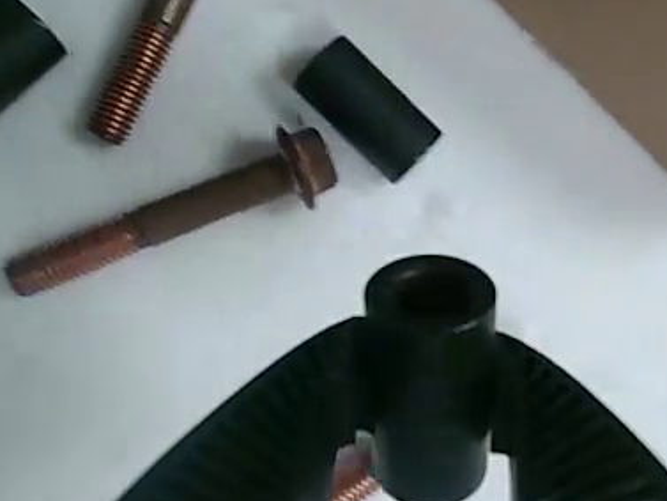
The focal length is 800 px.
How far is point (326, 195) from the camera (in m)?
0.195
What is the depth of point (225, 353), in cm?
18.4
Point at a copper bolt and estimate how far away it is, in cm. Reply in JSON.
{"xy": [303, 172], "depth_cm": 17.9}
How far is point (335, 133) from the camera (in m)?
0.197
